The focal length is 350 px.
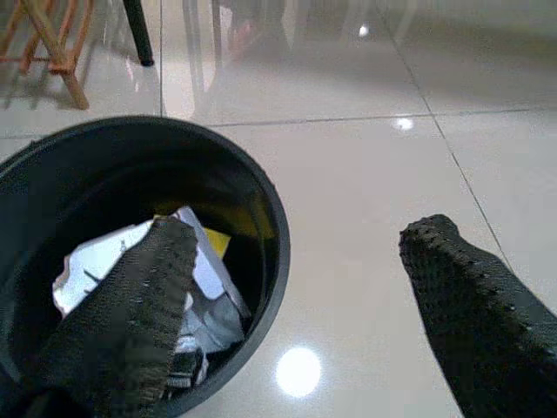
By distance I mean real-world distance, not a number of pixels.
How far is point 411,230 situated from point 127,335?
73 mm

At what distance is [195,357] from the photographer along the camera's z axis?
0.375m

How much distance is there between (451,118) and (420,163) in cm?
15.5

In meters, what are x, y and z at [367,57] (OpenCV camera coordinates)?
(0.207, -0.341, 0.803)

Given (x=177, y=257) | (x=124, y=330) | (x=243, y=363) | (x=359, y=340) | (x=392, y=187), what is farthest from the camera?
(x=392, y=187)

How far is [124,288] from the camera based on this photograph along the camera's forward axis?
6.7 centimetres

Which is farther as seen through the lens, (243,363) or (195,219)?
(195,219)

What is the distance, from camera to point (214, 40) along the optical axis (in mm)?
795

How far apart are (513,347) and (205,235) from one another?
368mm

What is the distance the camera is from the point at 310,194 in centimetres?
60.6

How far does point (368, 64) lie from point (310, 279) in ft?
1.739

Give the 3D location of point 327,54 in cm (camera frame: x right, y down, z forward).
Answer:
(11.4, -34.7, 80.1)

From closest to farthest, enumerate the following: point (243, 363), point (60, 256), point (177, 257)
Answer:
1. point (177, 257)
2. point (243, 363)
3. point (60, 256)

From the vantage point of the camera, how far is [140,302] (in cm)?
6.5

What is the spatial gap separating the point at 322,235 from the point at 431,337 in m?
0.484

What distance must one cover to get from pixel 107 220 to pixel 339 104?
510mm

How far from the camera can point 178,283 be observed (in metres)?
0.084

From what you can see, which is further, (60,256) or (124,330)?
(60,256)

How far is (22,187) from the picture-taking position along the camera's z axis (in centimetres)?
30.4

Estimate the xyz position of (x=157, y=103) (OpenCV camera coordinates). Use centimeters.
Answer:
(-23.8, -20.2, 68.9)

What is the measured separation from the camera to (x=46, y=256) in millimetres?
354

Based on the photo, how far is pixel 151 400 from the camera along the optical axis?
68mm

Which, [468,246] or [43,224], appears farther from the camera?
[43,224]
